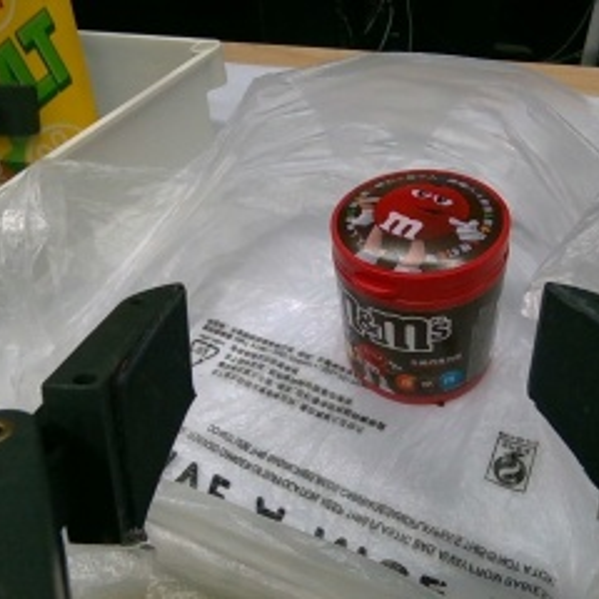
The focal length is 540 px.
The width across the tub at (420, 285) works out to 0.057 metres.
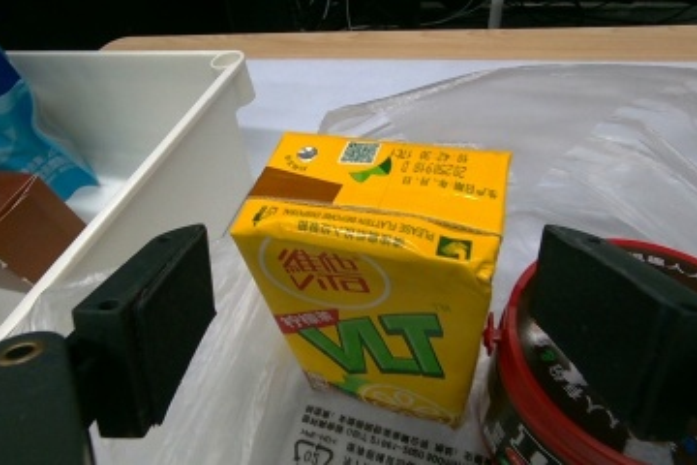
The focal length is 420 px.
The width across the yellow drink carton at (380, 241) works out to 0.061 metres.
